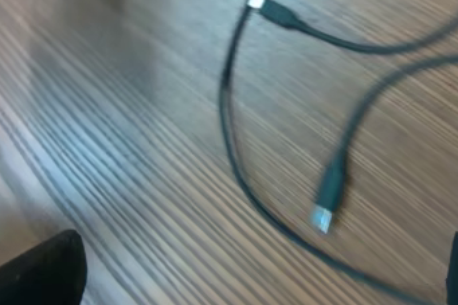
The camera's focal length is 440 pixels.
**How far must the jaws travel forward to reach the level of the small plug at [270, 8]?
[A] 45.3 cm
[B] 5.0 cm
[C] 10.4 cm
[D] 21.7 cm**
[D]

